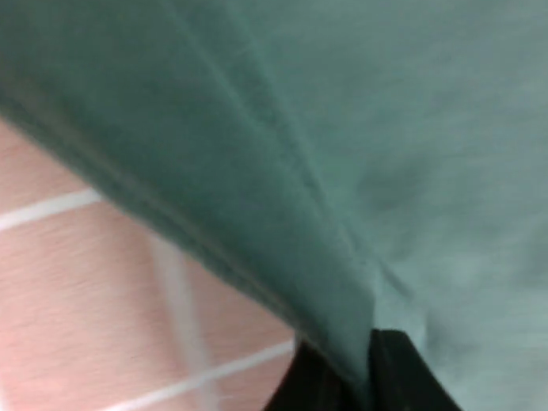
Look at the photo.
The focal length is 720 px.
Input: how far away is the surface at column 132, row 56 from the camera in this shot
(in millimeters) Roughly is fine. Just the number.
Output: 137
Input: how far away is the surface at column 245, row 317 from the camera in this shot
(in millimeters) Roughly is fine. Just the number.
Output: 165
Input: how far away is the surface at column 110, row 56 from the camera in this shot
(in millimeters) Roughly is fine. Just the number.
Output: 136
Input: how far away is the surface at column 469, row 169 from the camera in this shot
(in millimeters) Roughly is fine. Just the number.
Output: 158
